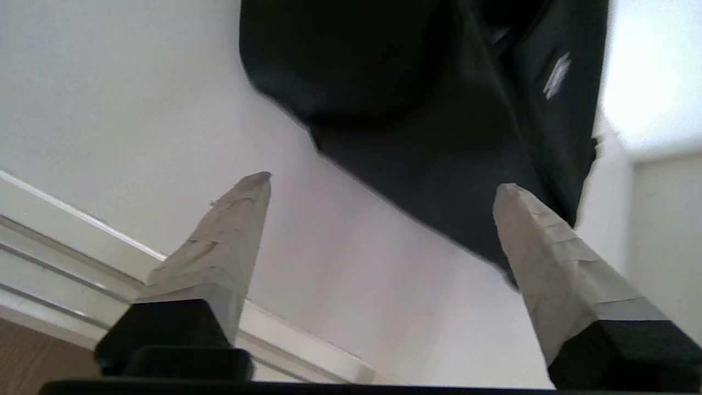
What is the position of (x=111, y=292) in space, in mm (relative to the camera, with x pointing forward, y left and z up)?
(511, 349, -132)

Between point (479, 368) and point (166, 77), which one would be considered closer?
point (166, 77)

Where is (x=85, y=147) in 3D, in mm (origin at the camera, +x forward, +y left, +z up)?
(152, 115, 23)

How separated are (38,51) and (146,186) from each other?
68 mm

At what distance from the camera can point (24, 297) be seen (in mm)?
456

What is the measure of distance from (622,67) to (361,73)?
50.5 centimetres

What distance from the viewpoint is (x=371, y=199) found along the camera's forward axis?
247 millimetres

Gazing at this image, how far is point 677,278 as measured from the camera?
487 mm

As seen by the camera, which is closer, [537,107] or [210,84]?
[210,84]

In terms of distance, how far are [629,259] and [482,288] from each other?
0.396 meters

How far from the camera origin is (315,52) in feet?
0.642

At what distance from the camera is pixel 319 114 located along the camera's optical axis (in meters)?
0.212

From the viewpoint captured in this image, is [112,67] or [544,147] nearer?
[112,67]

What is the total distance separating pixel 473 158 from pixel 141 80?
18.2 cm

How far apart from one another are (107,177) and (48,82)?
45 millimetres

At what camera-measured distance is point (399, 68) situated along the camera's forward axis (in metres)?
0.193

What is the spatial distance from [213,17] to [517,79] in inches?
8.19

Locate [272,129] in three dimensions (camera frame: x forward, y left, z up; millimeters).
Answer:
(210, 47, 42)

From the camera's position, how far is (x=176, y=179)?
0.565 ft

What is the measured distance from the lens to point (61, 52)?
15.2cm

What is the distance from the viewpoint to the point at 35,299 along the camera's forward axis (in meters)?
0.462
